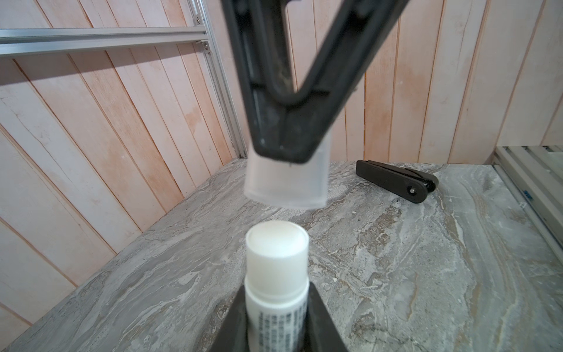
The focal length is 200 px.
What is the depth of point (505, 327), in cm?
20.6
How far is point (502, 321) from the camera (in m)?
0.21
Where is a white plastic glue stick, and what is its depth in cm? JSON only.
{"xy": [276, 280], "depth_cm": 6.7}
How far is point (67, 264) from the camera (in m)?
0.38
